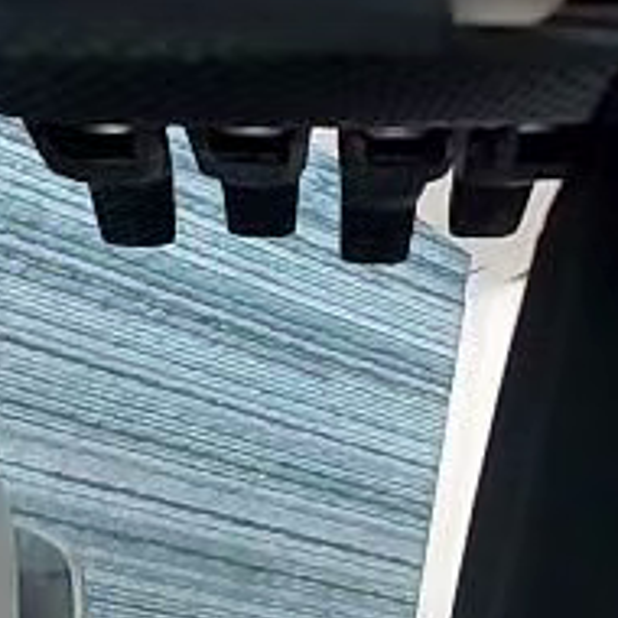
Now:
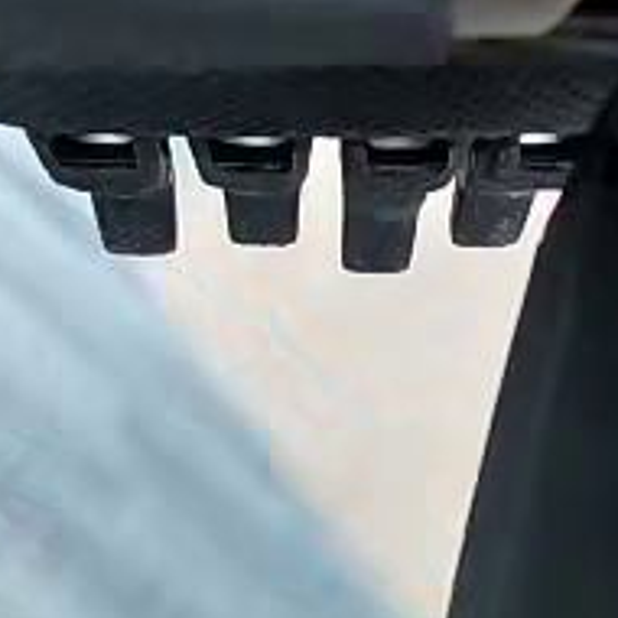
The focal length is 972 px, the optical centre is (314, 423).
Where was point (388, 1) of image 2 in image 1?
on the gripper
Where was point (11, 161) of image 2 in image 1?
out of view
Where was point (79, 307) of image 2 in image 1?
out of view
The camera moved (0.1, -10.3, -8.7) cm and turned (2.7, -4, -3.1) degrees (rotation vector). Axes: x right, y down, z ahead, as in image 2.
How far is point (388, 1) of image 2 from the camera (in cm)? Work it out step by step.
In image 1: it moves with the camera, so can't triangulate
Estimated depth ~ 5.1 cm
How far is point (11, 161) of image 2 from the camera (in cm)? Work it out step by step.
In image 1: out of view, so can't triangulate
Estimated depth ~ 62.4 cm
